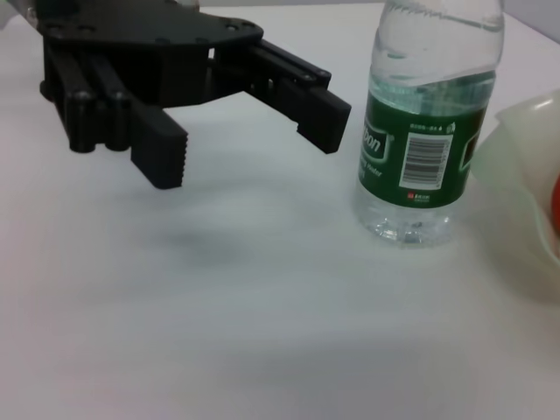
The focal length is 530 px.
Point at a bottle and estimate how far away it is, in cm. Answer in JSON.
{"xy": [424, 149], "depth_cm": 25.8}
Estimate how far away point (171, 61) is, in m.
0.194
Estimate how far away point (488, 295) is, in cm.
27.0
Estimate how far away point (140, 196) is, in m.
0.331
